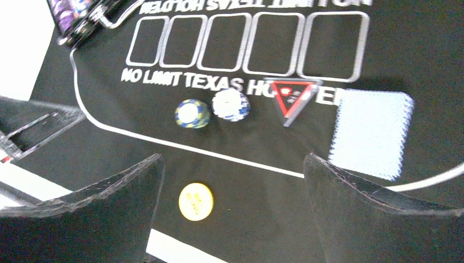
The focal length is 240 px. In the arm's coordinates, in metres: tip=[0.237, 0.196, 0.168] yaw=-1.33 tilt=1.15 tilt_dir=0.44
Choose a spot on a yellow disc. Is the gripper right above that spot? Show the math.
Yellow disc: at (196, 201)
Spot straight below the gripper: (285, 172)
Error right in the picture ≈ -0.125 m
Error up in the picture ≈ -0.037 m
Picture right, in the arm's axes = (cos(yaw), sin(yaw)) = (cos(-1.33), sin(-1.33)) = (0.238, -0.971)
Picture up, in the arm's axes = (-sin(yaw), cos(yaw)) = (0.971, 0.238)
Move = error right × picture right + error up × picture up = -0.125 × (0.238, -0.971) + (-0.037) × (0.971, 0.238) = (-0.066, 0.113) m
New position = tip + move = (0.237, 0.196) + (-0.066, 0.113) = (0.171, 0.309) m
Length of the move = √((-0.066)² + 0.113²) = 0.131 m
Lined up (within 0.02 m)? 0.131 ≥ 0.02, so no
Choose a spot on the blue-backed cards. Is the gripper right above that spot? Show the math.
Blue-backed cards: at (372, 134)
Spot straight below the gripper: (285, 172)
Error right in the picture ≈ 0.099 m
Error up in the picture ≈ 0.037 m
Picture right, in the arm's axes = (cos(yaw), sin(yaw)) = (cos(-1.33), sin(-1.33)) = (0.238, -0.971)
Picture up, in the arm's axes = (-sin(yaw), cos(yaw)) = (0.971, 0.238)
Move = error right × picture right + error up × picture up = 0.099 × (0.238, -0.971) + 0.037 × (0.971, 0.238) = (0.059, -0.087) m
New position = tip + move = (0.237, 0.196) + (0.059, -0.087) = (0.296, 0.109) m
Length of the move = √(0.059² + (-0.087)²) = 0.105 m
Lined up (within 0.02 m)? 0.105 ≥ 0.02, so no
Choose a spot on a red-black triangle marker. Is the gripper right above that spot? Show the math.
Red-black triangle marker: at (293, 98)
Spot straight below the gripper: (285, 172)
Error right in the picture ≈ 0.016 m
Error up in the picture ≈ 0.091 m
Picture right, in the arm's axes = (cos(yaw), sin(yaw)) = (cos(-1.33), sin(-1.33)) = (0.238, -0.971)
Picture up, in the arm's axes = (-sin(yaw), cos(yaw)) = (0.971, 0.238)
Move = error right × picture right + error up × picture up = 0.016 × (0.238, -0.971) + 0.091 × (0.971, 0.238) = (0.092, 0.006) m
New position = tip + move = (0.237, 0.196) + (0.092, 0.006) = (0.329, 0.202) m
Length of the move = √(0.092² + 0.006²) = 0.092 m
Lined up (within 0.02 m)? 0.092 ≥ 0.02, so no
